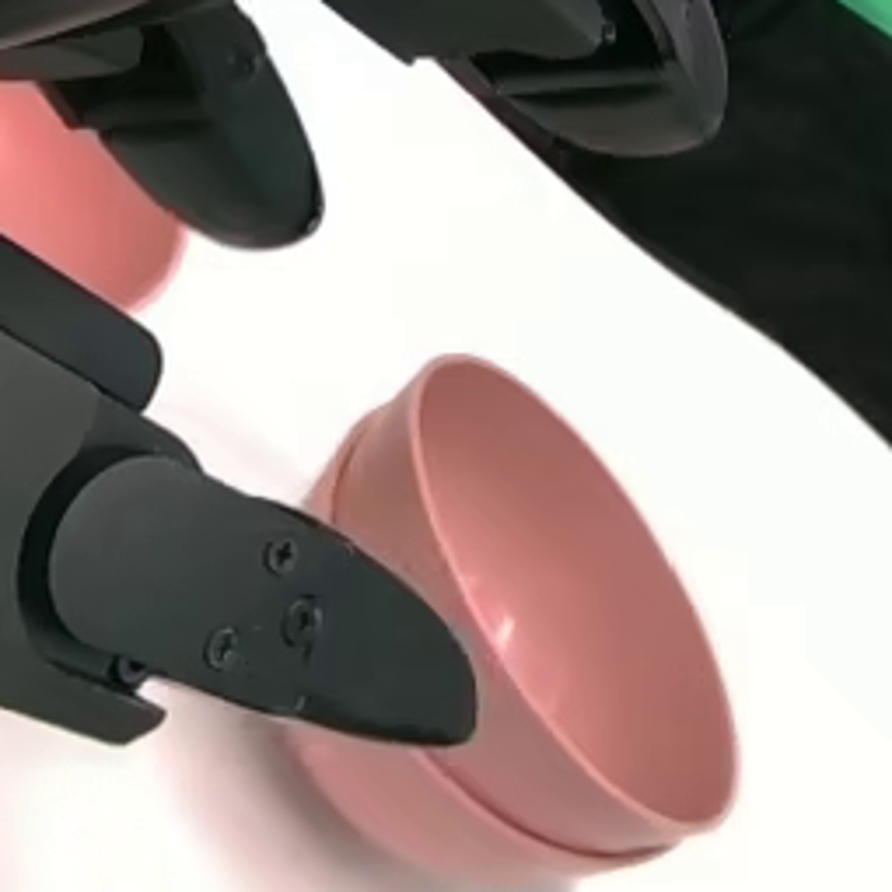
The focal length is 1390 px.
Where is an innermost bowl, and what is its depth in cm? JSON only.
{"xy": [575, 596], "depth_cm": 35.3}
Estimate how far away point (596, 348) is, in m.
0.531
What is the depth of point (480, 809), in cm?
26.0
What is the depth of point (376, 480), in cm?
28.0
